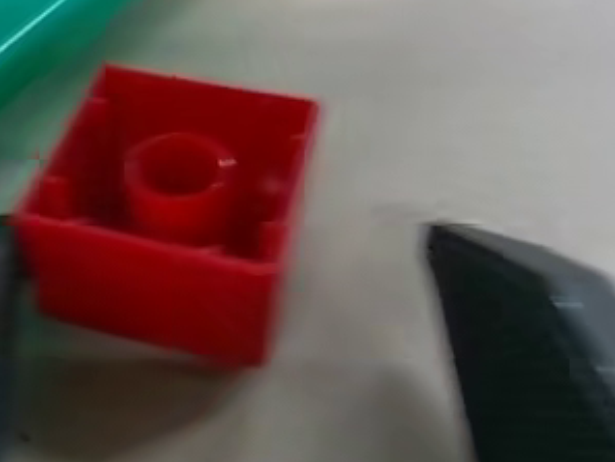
**Compute the depth of the spot at pixel (x=367, y=334) in camera coordinates. Report lengths in cm. Just the number.**
11.4

**Tell me which of the spot at pixel (x=605, y=199) and the spot at pixel (x=535, y=276) is more distant from the lens.**
spot at pixel (x=605, y=199)

**how far away is the red block at (x=177, y=226) from the camera in this shot
Report lengths in cm. Just the number.**
10.1

**What distance is the spot at pixel (x=203, y=303) from the camera at? Report lengths in cm. Just the number.**
9.9

**How distant is the spot at pixel (x=203, y=303) from the red block at (x=177, y=226)? Report lengths in cm. Just the number.**
1.0

**does the spot at pixel (x=311, y=402) exceed 20 cm in distance from the camera**
No

**Find the depth of the spot at pixel (x=350, y=427). Report lengths in cm. Just the number.**
10.5

